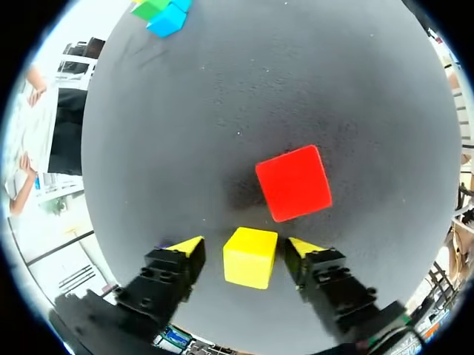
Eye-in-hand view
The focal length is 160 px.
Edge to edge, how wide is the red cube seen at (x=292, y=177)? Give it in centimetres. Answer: roughly 2.9 centimeters
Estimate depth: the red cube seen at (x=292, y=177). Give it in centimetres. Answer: roughly 6.7 centimeters
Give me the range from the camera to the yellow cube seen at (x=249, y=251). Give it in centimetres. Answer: roughly 8.4 centimeters
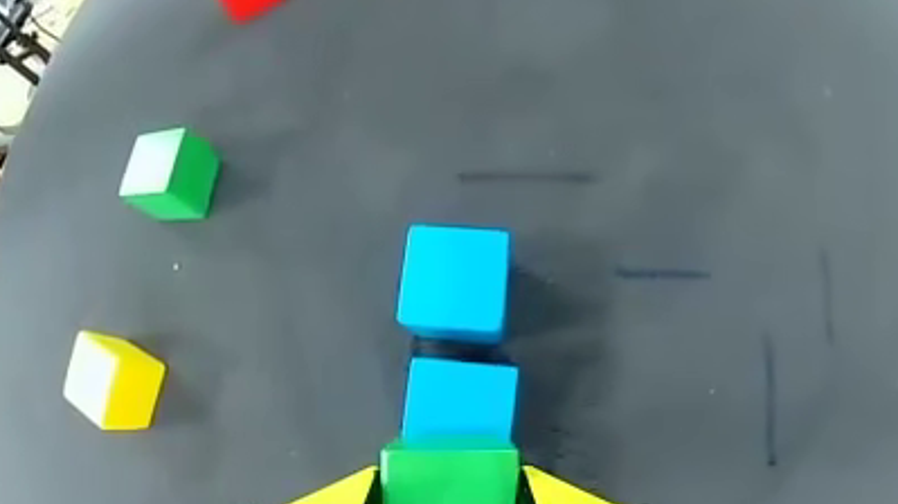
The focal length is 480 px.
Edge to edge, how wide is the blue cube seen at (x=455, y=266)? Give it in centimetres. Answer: roughly 3.0 centimeters
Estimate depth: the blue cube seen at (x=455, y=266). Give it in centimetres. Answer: roughly 13.7 centimeters
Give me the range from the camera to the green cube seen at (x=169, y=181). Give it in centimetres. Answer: roughly 15.6 centimeters
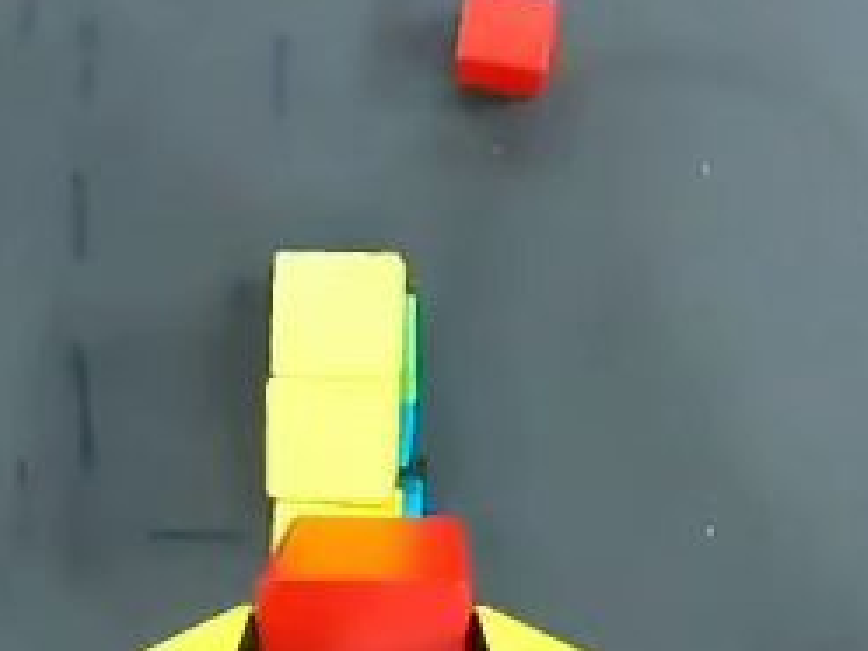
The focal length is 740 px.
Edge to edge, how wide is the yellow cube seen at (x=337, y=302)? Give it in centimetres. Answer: roughly 3.1 centimeters
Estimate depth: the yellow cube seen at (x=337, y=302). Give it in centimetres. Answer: roughly 17.5 centimeters
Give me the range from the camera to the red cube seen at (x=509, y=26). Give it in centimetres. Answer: roughly 22.8 centimeters
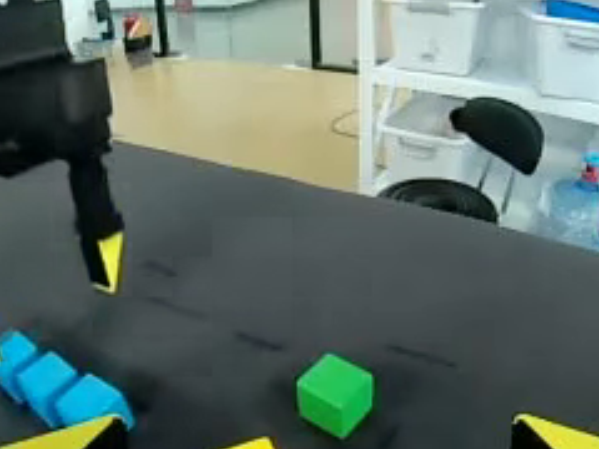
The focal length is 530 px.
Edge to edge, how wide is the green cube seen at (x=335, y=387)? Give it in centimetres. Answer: roughly 3.9 centimeters
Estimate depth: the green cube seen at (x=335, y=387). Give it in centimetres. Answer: roughly 26.9 centimeters
